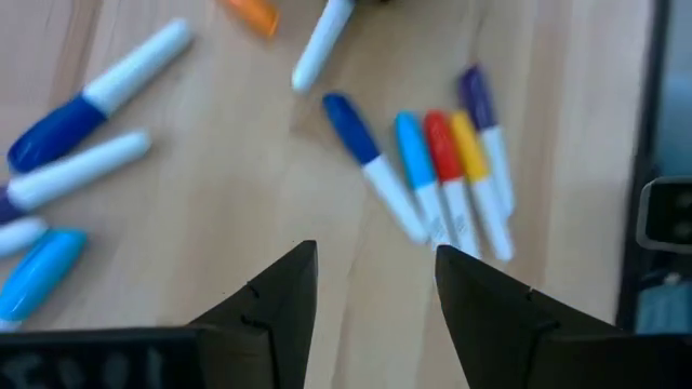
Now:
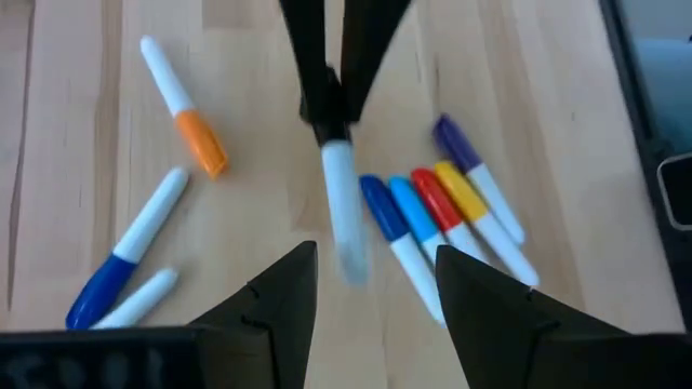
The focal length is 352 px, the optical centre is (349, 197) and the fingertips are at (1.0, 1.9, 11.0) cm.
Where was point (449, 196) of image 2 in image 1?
[456, 148]
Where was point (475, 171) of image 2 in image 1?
[489, 131]
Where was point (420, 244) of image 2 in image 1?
[412, 190]
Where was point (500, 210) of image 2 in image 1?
[499, 177]
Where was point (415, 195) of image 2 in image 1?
[423, 137]
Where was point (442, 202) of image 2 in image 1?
[447, 152]
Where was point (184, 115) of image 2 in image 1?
out of view
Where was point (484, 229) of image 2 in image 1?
[479, 191]
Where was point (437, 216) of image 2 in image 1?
[437, 165]
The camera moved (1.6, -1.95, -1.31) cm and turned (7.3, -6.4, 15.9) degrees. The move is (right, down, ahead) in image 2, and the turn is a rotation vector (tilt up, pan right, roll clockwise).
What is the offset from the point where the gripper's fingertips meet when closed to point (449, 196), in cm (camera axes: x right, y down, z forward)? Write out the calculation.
Same point in image 1: (456, 148)
Lens distortion: small
Corrected for the turn = (456, 148) rotated by (-7.3, 6.4, -15.9) degrees = (486, 158)
Shift in y = 158 − 196 = -38 px
Pixels from centre = 158 − 197 = -39 px
Depth = (focal length × move down − pixels from centre × move ahead) ÷ shift = (352 × (-1.95) − (-39) × (-1.31)) ÷ (-38) = (-686.4 − 51.09) ÷ (-38) = -737.49 ÷ (-38) = 19.4 cm
Right of the camera = (x − centre x) × depth ÷ focal length = (449 − 349) × 19.4 ÷ 352 = 5.5 cm
Down from the camera = (y − centre y) × depth ÷ focal length = (196 − 197) × 19.4 ÷ 352 = -0.1 cm
Offset = (right, down, depth) − fingertips = (5.5, -0.1, 19.4) − (1.0, 1.9, 11.0) = (4.5, -2.0, 8.4) cm
Would the fingertips close on that exact spot? no
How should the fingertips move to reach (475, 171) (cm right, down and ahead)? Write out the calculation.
Same point in image 1: (489, 131)
Lens distortion: small
Corrected for the turn = (489, 131) rotated by (-7.3, 6.4, -15.9) degrees = (514, 132)
Shift in x = 514 − 475 = 39 px
Pixels from centre = 514 − 349 = 165 px
Depth = (focal length × move right − pixels from centre × move ahead) ÷ shift = (352 × 1.6 − 165 × (-1.31)) ÷ 39 = (563.2 − (-216.15)) ÷ 39 = 779.35 ÷ 39 = 20.0 cm
Right of the camera = (x − centre x) × depth ÷ focal length = (475 − 349) × 20.0 ÷ 352 = 7.2 cm
Down from the camera = (y − centre y) × depth ÷ focal length = (171 − 197) × 20.0 ÷ 352 = -1.5 cm
Offset = (right, down, depth) − fingertips = (7.2, -1.5, 20.0) − (1.0, 1.9, 11.0) = (6.2, -3.4, 9.0) cm
Would the fingertips close on that exact spot? no
